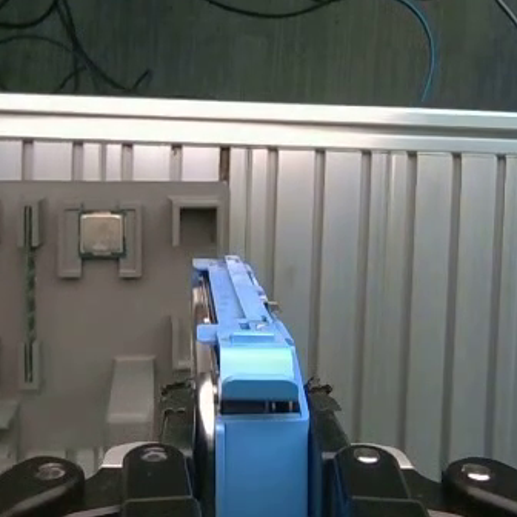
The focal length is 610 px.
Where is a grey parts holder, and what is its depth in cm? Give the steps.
Location: (80, 266)
Opposite edges: (98, 183), (98, 448)
Size in the image = 448 - 183 = 265 px
True size ≈ 21.5 cm
Depth = focal length × true size / size in the image = 610 × 21.5 / 265 = 49.5 cm
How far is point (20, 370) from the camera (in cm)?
47.0
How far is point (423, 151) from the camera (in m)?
0.52
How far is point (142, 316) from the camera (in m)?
0.49
